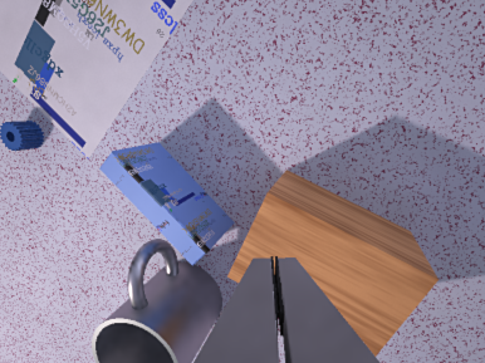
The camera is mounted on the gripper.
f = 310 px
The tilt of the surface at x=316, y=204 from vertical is 0°.
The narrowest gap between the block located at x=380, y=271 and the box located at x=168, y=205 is 1.8 cm.
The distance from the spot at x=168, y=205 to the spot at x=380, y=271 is 12.6 cm.
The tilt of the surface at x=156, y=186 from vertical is 1°.
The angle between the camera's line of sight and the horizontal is 69°.
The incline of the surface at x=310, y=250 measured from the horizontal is 0°.
